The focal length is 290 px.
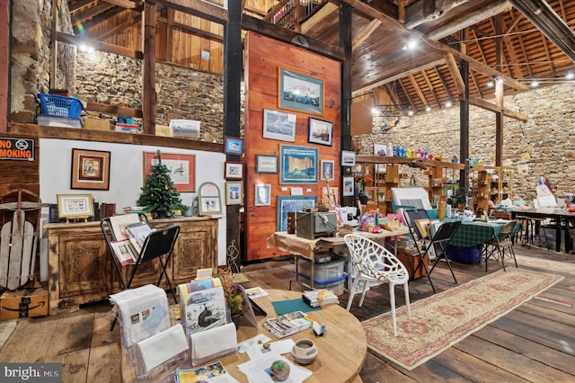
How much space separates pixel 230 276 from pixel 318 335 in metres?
0.60

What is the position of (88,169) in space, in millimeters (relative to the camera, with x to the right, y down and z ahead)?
(-2384, -264, 3465)

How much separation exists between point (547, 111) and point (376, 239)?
1048cm

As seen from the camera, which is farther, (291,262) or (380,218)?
(291,262)

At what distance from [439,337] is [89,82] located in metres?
9.40

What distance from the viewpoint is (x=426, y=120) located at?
13188mm

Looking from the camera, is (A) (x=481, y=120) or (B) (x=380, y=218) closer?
(B) (x=380, y=218)

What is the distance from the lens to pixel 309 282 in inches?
136

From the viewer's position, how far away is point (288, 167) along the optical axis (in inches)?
211

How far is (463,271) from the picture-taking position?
4734 millimetres

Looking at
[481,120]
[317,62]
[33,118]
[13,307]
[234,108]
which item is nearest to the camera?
[13,307]

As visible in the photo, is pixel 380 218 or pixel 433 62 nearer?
pixel 380 218

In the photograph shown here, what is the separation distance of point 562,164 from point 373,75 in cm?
715

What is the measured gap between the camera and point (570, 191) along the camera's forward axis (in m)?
9.53

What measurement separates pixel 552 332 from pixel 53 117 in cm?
569

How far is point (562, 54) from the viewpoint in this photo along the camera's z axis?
9.32 m

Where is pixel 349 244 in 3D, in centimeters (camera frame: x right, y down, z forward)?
(65, 55, 299)

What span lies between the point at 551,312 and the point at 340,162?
153 inches

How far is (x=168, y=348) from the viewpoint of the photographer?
1248mm

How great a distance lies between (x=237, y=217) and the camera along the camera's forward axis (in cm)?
456

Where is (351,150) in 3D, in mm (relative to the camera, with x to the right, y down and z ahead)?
(1362, -867, 6133)

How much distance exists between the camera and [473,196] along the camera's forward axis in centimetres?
972

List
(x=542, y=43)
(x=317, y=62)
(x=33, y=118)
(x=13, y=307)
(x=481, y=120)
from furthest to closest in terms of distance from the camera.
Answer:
(x=481, y=120) > (x=542, y=43) > (x=317, y=62) > (x=33, y=118) > (x=13, y=307)
